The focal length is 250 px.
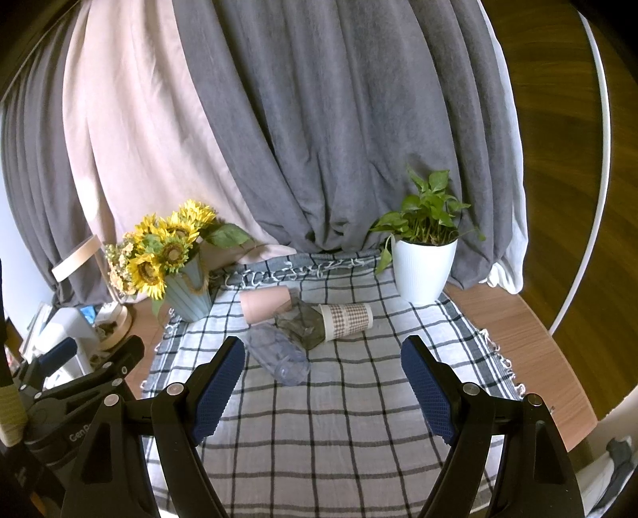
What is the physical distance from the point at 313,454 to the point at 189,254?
47.2cm

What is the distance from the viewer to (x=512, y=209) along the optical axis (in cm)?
40.8

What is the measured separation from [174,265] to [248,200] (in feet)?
0.996

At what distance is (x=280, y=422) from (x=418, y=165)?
562 mm

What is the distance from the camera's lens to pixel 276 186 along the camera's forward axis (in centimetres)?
52.4

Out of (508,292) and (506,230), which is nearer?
(506,230)

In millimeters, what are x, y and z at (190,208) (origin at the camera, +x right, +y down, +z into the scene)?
(-292, -143, 475)

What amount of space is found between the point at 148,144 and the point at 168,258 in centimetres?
33.3

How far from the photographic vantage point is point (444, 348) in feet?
1.321

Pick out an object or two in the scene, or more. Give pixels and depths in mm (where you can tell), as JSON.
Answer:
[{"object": "white pot", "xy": [422, 269], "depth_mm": 449}, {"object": "paper cup", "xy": [347, 318], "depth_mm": 441}, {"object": "curtains", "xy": [319, 139], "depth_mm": 493}, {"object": "matt pink cup", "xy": [265, 303], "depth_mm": 509}, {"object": "worktop", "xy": [514, 318], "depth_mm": 418}, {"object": "smoky translucent glass", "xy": [301, 320]}]

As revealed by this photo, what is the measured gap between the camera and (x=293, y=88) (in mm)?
404

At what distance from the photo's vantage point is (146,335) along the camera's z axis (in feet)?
1.747

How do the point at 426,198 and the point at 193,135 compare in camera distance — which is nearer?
the point at 426,198

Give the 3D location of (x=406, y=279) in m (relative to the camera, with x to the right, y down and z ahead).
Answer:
(0.177, 0.014, 0.491)

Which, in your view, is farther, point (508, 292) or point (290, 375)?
point (508, 292)

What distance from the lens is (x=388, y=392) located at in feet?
1.167

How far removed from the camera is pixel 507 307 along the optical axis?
0.451 metres

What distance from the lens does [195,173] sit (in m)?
0.494
